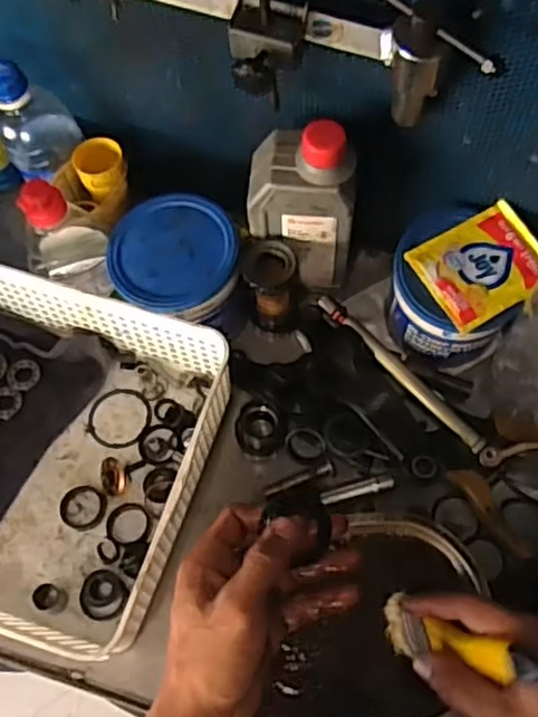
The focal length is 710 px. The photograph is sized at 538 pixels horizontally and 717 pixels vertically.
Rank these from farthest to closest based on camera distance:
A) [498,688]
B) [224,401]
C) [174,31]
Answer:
[224,401] > [174,31] > [498,688]

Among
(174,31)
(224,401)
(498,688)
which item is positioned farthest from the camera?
(224,401)

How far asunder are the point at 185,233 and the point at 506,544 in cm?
34.8

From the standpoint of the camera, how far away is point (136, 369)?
61.5 cm

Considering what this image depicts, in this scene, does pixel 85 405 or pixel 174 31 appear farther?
pixel 85 405

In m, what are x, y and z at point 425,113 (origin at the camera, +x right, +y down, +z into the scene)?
(0.112, -0.174, 0.504)

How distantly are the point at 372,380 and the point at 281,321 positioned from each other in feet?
0.329

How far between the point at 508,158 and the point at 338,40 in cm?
16.1

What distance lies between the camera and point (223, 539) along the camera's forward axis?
0.453m

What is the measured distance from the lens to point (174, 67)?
0.544m

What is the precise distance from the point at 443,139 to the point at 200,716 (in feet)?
1.354

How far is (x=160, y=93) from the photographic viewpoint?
0.571m

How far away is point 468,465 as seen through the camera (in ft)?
1.859

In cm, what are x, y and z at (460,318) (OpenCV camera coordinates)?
(14.3, -2.9, 52.5)

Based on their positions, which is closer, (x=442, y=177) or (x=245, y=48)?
(x=245, y=48)

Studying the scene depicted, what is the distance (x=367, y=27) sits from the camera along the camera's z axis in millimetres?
433

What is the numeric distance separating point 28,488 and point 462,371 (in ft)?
1.223

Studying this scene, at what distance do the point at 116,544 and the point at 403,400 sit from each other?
25.5cm

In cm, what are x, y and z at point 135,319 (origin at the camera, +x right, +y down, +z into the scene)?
(-10.6, -3.1, 57.7)

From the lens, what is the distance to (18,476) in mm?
587

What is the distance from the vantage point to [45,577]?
55.1cm

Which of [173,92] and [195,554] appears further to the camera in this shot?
[173,92]

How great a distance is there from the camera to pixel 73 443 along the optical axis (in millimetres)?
598
